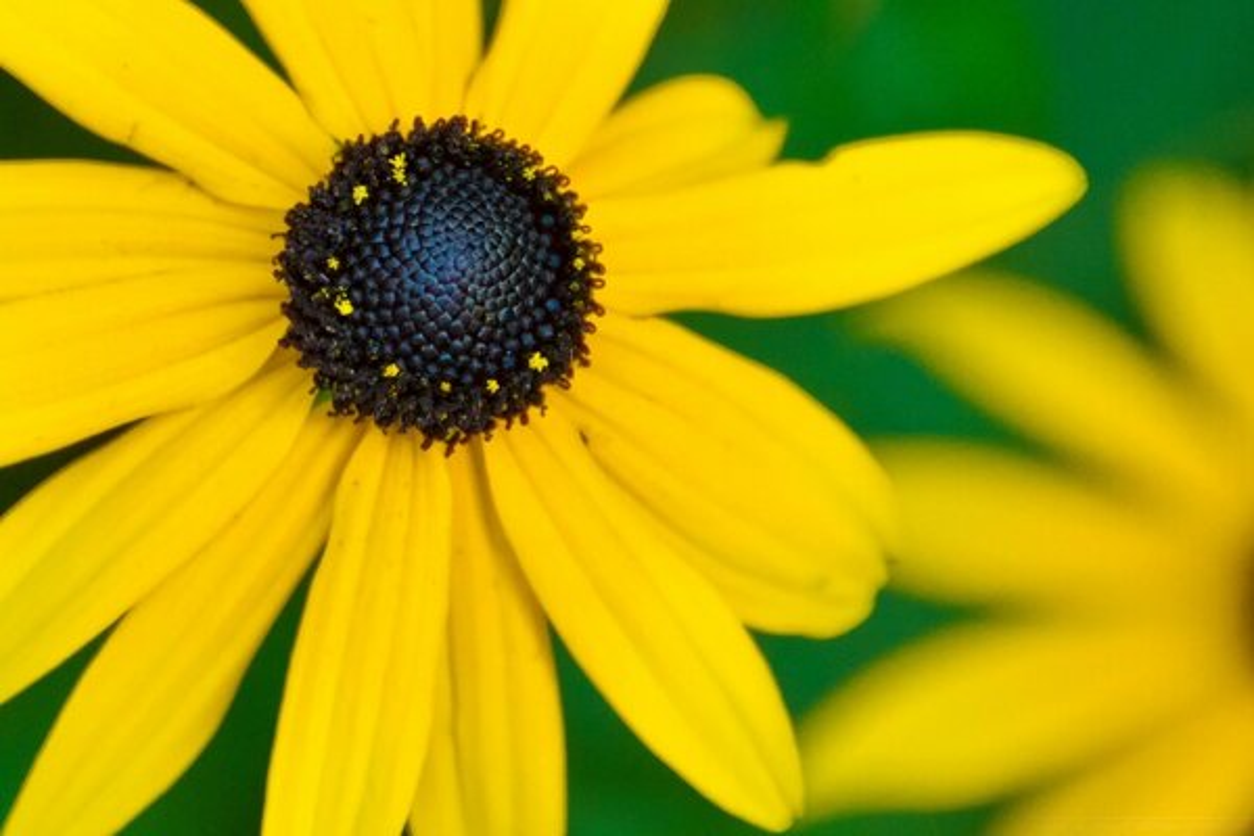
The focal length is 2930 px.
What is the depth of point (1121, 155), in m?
0.174
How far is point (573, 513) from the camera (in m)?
0.144
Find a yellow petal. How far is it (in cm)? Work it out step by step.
Location: (830, 226)
Endpoints: (605, 264), (1081, 176)
Size in the image = √((1081 − 605)² + (264 − 176)²) = 484 px
Physical size ≈ 2.4 cm
Depth = focal length × physical size ÷ size in the image = 2930 × 2.4 ÷ 484 = 14.5 cm
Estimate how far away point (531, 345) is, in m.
0.140
